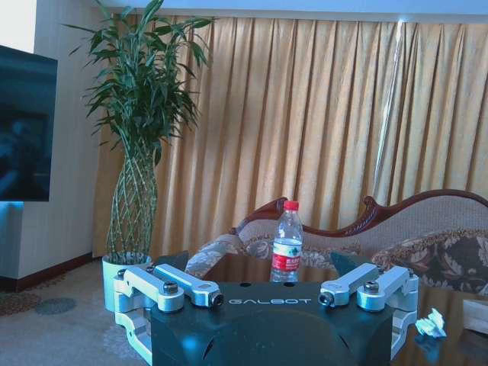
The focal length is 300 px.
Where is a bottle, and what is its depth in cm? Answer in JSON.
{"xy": [288, 236], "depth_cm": 64.6}
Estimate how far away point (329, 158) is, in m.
2.520
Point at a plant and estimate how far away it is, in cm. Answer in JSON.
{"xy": [139, 89], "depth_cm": 192.7}
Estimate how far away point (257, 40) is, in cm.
259.0
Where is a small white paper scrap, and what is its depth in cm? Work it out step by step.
Location: (431, 325)
Opposite edges: (423, 334), (442, 319)
Apparent span = √((442 - 423)² + (334 - 319)²) = 24 px
Actual span ≈ 4.4 cm
Distance = focal length × actual span / apparent span = 300 × 4.4 / 24 = 55.0 cm
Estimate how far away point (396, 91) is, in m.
2.404
